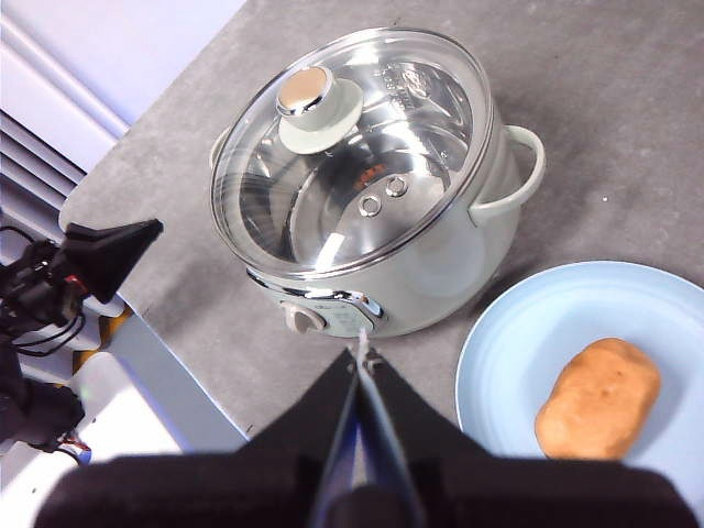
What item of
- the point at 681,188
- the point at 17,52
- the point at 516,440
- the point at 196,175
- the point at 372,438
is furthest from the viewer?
the point at 17,52

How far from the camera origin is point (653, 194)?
16.12 inches

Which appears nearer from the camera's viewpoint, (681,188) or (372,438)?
(372,438)

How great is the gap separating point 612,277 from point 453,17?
0.407 m

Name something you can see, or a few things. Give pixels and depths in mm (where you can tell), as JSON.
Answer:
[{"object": "potato", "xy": [600, 399], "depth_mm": 307}, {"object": "lid", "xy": [352, 144]}, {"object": "plate", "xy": [517, 342], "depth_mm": 389}, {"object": "table", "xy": [616, 122], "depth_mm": 455}]

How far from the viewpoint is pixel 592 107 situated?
473 millimetres

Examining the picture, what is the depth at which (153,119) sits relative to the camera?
0.783m

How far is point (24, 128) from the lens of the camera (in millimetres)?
1241

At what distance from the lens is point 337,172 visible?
1.617 feet

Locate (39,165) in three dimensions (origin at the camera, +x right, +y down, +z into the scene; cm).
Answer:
(-84.4, -25.4, 130.6)

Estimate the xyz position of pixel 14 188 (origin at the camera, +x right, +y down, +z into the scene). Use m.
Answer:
(-0.906, -0.193, 1.303)

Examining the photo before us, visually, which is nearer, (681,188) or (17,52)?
(681,188)

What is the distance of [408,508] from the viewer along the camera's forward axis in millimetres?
65

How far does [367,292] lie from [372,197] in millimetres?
166

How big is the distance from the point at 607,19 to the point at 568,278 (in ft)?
1.022

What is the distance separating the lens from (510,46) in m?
0.554

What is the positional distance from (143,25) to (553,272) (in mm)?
1301

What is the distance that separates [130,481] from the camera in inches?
2.10
